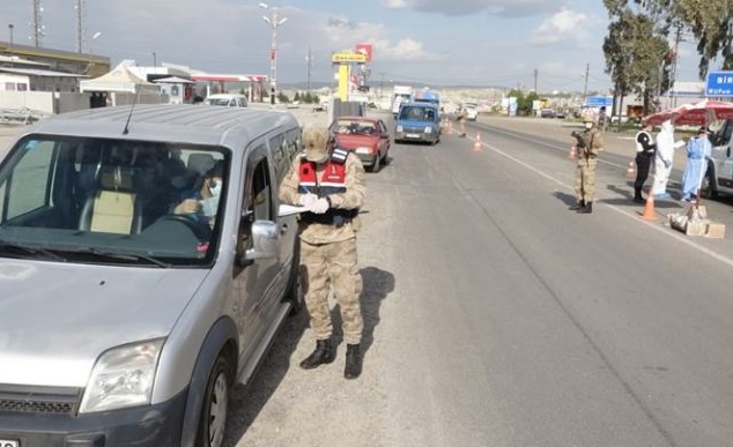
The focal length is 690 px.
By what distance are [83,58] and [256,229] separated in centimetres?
7591

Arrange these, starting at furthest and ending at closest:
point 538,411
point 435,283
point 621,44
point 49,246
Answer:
1. point 621,44
2. point 435,283
3. point 538,411
4. point 49,246

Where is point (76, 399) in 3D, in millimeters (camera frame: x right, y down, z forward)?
(-1170, 710, 2764)

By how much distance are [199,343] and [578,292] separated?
5231 mm

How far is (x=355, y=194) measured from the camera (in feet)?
15.2

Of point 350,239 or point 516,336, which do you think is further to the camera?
point 516,336

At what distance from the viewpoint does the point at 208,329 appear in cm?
331

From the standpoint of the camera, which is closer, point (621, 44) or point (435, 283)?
point (435, 283)

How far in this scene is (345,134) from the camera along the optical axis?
794 inches

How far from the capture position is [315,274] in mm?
4781

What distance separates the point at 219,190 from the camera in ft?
13.2

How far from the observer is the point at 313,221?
472cm

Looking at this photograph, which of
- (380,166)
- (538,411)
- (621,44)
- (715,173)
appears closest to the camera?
(538,411)

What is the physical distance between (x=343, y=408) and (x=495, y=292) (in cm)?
330

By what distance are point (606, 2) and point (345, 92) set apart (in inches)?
1069

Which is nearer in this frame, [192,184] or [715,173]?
[192,184]

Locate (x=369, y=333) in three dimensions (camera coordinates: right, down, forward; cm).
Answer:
(2, 95, 592)

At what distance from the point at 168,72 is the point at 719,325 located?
6743 centimetres

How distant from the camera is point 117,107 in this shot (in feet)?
16.4

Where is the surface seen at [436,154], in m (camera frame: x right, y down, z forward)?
(2.74, -2.72, 26.99)

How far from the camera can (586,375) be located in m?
5.09

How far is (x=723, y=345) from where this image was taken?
5.87 meters

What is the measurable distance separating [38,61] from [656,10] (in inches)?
2190
